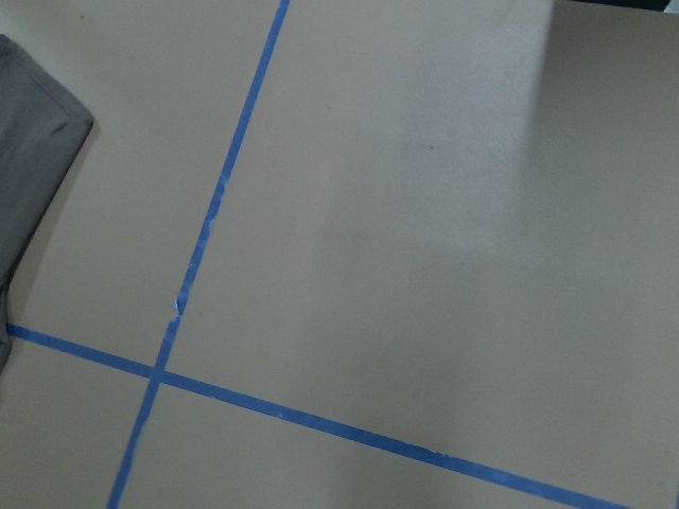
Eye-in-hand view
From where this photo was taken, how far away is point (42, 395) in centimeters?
42 centimetres from the camera.
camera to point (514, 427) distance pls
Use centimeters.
Around 36 centimetres.
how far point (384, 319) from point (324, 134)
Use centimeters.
17 centimetres
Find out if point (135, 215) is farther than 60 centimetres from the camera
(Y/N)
N
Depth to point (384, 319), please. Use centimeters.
39 centimetres, roughly.
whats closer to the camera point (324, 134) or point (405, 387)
Point (405, 387) is closer to the camera.
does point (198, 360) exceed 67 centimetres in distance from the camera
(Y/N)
N
